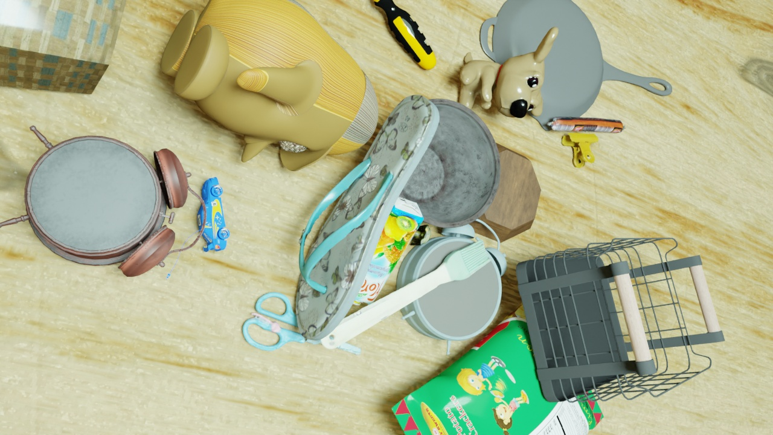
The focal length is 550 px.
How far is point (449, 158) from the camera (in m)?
0.611
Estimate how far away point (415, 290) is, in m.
0.594
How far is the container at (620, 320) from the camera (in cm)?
64.8
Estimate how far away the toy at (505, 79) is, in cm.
68.3
